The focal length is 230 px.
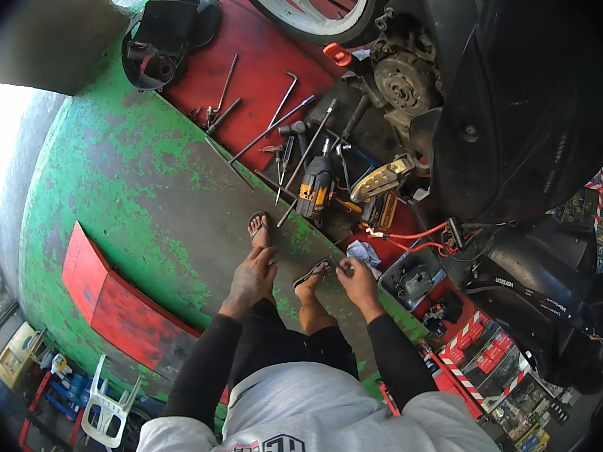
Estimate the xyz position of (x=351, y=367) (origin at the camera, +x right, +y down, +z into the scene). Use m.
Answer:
(0.132, 0.371, 0.516)

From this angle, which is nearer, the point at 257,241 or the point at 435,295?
the point at 435,295

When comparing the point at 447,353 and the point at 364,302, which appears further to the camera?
the point at 447,353

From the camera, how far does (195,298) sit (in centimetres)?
123.1

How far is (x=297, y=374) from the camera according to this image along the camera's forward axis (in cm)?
35.7

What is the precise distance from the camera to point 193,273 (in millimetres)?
1178

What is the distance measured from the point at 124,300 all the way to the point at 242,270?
1.041 m

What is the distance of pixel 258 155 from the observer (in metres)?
0.595

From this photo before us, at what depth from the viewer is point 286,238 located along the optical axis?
122.5 cm

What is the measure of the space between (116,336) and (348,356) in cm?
143.0

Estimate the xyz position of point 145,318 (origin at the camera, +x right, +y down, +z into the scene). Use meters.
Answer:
(-0.894, 0.531, 1.026)

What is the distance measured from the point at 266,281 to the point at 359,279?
0.716 ft

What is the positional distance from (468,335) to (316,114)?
78.42 inches

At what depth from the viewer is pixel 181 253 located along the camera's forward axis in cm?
112.9

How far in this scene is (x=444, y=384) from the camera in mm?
1205

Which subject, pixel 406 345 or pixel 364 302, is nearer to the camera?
pixel 406 345

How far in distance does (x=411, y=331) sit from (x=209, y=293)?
5.318 ft

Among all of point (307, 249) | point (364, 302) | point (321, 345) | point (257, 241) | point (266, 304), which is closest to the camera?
point (364, 302)

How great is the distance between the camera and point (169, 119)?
92.6cm

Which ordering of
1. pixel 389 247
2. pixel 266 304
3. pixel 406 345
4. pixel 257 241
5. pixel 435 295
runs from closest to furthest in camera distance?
pixel 406 345 < pixel 266 304 < pixel 389 247 < pixel 435 295 < pixel 257 241

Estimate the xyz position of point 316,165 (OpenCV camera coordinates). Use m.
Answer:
(0.036, -0.144, 0.543)

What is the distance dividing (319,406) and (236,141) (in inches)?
24.30

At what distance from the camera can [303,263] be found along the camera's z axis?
130.5 centimetres
